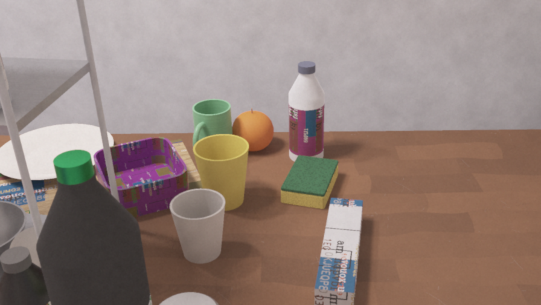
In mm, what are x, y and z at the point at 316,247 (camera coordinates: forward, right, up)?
(875, 68, -138)

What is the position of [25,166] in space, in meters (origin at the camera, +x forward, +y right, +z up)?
(0.651, -0.267, -0.015)

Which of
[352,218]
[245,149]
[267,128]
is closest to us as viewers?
[352,218]

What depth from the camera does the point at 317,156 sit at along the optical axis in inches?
42.72

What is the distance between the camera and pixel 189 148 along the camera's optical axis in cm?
114.7

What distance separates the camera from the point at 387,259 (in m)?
0.846

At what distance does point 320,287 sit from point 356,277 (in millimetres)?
88

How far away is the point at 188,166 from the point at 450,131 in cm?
51.8

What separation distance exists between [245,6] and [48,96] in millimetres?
767

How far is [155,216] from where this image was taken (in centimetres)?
95.2

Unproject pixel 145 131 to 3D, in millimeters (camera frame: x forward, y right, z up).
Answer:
(1552, -323, 54)

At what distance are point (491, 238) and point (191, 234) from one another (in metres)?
0.440

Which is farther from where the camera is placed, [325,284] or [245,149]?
[245,149]

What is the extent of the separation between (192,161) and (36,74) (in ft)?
1.298

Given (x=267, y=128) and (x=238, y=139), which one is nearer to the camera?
(x=238, y=139)

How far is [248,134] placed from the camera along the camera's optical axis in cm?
108.7

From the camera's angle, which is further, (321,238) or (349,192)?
(349,192)

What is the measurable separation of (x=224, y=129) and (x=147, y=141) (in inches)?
5.45

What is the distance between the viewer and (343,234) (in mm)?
841

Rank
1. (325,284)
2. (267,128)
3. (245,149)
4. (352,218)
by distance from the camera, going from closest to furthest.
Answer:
(325,284), (352,218), (245,149), (267,128)

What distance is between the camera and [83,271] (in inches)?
19.27

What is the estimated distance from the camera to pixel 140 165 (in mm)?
1083

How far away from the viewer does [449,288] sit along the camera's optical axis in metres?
0.792
